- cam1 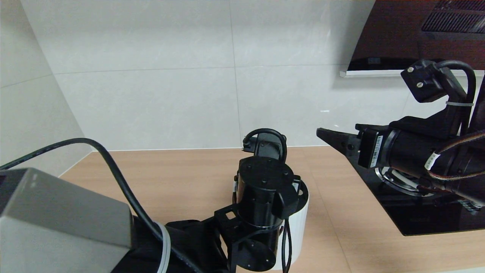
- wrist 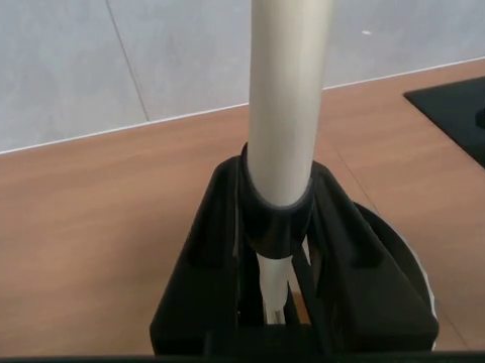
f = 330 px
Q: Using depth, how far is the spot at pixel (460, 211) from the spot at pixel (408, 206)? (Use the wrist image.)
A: ~5.4 cm
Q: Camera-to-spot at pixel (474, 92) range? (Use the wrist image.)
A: Roughly 48.8 cm from the viewpoint.
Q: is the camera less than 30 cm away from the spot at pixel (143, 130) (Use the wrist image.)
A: no
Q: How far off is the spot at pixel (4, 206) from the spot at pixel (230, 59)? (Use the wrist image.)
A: Estimated: 39.8 cm.
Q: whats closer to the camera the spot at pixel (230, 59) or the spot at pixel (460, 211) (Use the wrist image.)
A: It looks like the spot at pixel (460, 211) is nearer.
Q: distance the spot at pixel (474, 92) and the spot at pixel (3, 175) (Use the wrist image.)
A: I get 74.2 cm.
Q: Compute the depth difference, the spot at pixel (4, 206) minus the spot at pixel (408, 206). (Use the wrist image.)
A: Roughly 10.1 cm farther from the camera.
